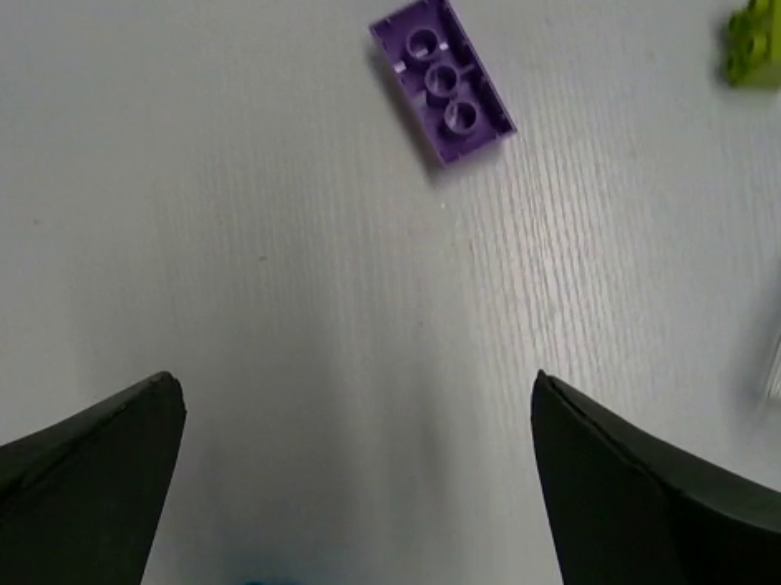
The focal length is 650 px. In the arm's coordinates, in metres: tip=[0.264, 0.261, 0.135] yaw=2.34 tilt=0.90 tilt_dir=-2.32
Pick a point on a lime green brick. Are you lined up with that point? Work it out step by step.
Lime green brick: at (778, 35)
Going straight down, the gripper lands at: (388, 361)
Gap right in the image ≈ 0.141 m
Gap up in the image ≈ 0.120 m
Image right, in the arm's axes = (cos(yaw), sin(yaw)) = (cos(2.34), sin(2.34)) = (-0.696, 0.718)
Image up, in the arm's axes = (-sin(yaw), cos(yaw)) = (-0.718, -0.696)
Move = gap right * image right + gap up * image up = 0.141 * (-0.696, 0.718) + 0.120 * (-0.718, -0.696) = (-0.184, 0.018) m
Goal = tip + move = (0.264, 0.261) + (-0.184, 0.018) = (0.080, 0.279) m
Distance to move = sqrt((-0.184)^2 + 0.018^2) = 0.185 m
Lined up (within 0.02 m)? 0.185 >= 0.02, so no
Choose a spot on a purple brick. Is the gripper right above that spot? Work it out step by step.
Purple brick: at (455, 101)
Going straight down, the gripper lands at: (388, 361)
Gap right in the image ≈ 0.027 m
Gap up in the image ≈ 0.101 m
Image right, in the arm's axes = (cos(yaw), sin(yaw)) = (cos(2.34), sin(2.34)) = (-0.696, 0.718)
Image up, in the arm's axes = (-sin(yaw), cos(yaw)) = (-0.718, -0.696)
Move = gap right * image right + gap up * image up = 0.027 * (-0.696, 0.718) + 0.101 * (-0.718, -0.696) = (-0.091, -0.051) m
Goal = tip + move = (0.264, 0.261) + (-0.091, -0.051) = (0.173, 0.210) m
Distance to move = sqrt((-0.091)^2 + (-0.051)^2) = 0.104 m
Lined up (within 0.02 m)? 0.104 >= 0.02, so no
